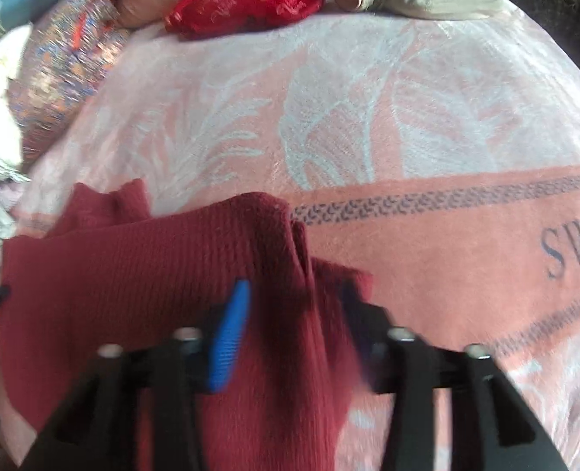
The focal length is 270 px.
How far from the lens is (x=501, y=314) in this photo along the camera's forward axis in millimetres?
135

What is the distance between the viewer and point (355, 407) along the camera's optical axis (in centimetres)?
13.5

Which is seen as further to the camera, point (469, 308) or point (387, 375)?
point (469, 308)

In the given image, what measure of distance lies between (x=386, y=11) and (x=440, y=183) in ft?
0.933

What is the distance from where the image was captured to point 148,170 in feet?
0.794

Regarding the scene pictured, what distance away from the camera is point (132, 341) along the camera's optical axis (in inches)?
5.82

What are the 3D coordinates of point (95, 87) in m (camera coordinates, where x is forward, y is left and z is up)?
(0.354, 0.386, 0.282)

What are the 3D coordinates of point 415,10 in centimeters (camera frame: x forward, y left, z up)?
(22.8, -16.9, 29.8)

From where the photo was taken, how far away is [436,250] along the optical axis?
15.8 centimetres

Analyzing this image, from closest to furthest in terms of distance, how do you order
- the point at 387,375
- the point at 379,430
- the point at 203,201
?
the point at 387,375 < the point at 379,430 < the point at 203,201

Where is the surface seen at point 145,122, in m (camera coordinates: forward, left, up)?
(0.273, 0.182, 0.138)

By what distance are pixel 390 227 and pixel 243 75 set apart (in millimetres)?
230

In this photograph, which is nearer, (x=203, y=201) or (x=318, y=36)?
(x=203, y=201)

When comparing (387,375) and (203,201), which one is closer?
(387,375)

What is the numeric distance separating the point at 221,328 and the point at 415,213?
0.146 m

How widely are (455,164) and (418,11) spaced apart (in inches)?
9.98

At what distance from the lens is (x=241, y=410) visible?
0.404 feet

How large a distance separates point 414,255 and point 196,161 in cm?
19.9

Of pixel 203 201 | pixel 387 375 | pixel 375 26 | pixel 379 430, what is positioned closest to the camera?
pixel 387 375

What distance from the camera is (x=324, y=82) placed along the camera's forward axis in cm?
22.5

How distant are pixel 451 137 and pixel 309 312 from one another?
0.179 meters

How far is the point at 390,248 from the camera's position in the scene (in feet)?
0.542

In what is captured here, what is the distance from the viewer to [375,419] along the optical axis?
5.11 inches
